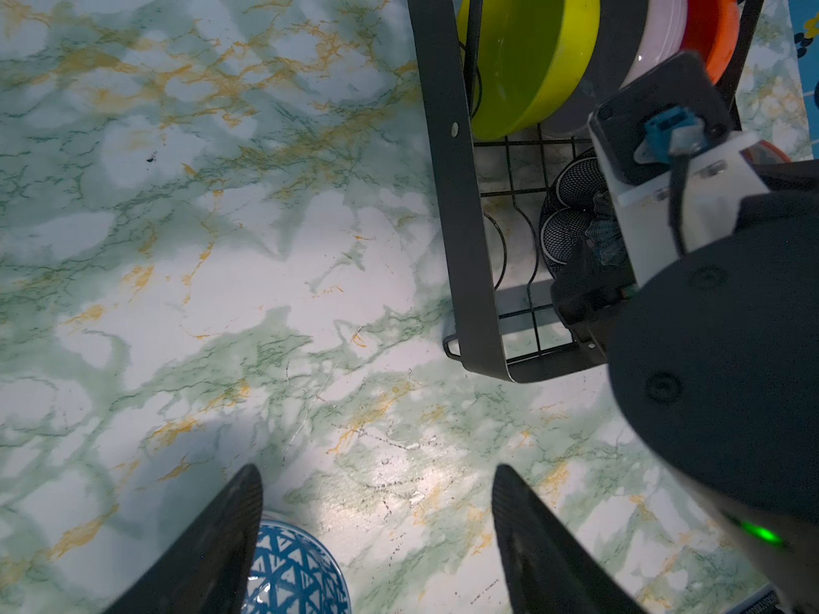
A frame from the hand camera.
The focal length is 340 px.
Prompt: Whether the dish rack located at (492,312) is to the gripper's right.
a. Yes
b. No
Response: a

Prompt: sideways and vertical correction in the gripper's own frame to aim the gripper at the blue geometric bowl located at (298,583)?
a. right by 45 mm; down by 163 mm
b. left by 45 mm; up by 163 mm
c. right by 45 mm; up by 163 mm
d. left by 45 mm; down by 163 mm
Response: d

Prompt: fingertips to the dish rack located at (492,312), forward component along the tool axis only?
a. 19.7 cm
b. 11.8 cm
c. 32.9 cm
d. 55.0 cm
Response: b

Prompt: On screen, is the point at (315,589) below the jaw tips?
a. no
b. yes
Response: b

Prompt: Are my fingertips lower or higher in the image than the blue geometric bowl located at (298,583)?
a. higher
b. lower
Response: a

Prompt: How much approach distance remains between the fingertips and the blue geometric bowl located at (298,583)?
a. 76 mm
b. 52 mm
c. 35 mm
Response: b

